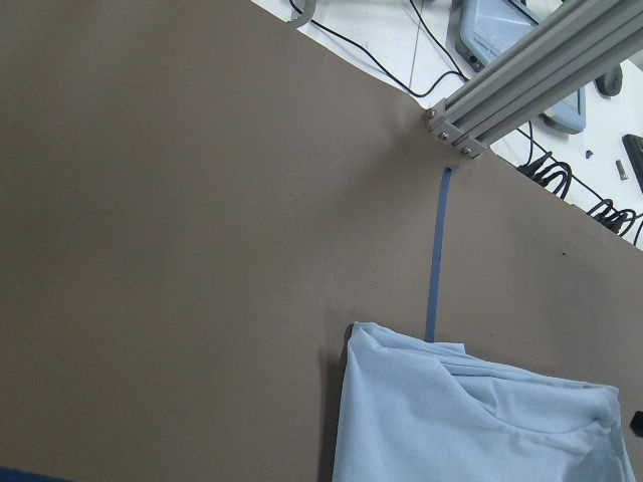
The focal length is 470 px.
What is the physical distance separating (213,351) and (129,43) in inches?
9.26

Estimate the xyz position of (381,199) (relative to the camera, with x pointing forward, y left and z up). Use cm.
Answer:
(42.3, -5.4, 4.0)

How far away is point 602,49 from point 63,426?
44.9 centimetres

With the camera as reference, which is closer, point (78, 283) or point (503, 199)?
point (78, 283)

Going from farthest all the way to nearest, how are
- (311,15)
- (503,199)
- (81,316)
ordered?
(311,15), (503,199), (81,316)

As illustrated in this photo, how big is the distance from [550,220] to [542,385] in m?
0.199

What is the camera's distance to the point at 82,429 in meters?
0.254

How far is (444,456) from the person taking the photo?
0.367 m

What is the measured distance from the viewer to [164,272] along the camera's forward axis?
304 millimetres

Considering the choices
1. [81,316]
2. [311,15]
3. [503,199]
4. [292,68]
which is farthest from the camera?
[311,15]

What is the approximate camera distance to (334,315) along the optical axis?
1.175ft

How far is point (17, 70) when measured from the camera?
30.0cm

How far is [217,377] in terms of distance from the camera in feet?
0.983

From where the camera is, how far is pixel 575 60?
1.233 ft

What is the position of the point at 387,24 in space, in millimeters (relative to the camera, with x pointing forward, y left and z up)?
(692, -97, 325)

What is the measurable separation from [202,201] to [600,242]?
0.507 m

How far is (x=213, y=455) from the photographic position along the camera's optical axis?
0.928ft

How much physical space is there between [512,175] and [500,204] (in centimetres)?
5.2

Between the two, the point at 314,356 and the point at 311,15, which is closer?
the point at 314,356

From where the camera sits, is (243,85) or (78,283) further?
(243,85)

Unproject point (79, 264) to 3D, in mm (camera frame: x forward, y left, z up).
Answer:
(281, 146, -13)

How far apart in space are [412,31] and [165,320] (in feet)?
2.014

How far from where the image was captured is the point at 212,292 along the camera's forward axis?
316mm
